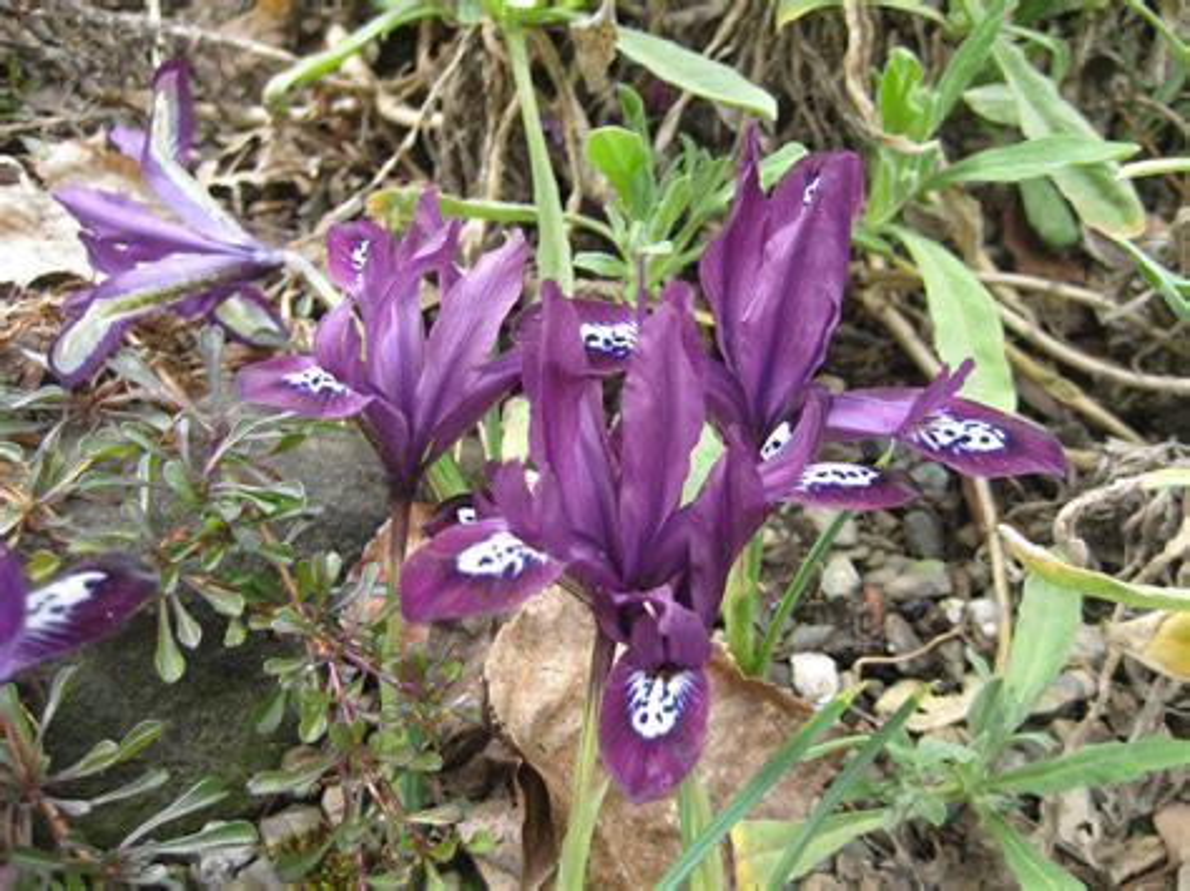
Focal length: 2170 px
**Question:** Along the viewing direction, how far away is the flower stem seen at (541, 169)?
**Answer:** 38.9 cm.

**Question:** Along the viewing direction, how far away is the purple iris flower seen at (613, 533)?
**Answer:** 29.0 cm.

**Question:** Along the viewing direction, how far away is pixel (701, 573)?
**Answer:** 28.5 cm.

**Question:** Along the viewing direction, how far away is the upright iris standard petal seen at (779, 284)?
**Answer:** 30.0 cm.

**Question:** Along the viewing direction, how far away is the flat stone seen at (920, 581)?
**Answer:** 40.1 cm.

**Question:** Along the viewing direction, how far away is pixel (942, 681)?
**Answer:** 38.4 cm.

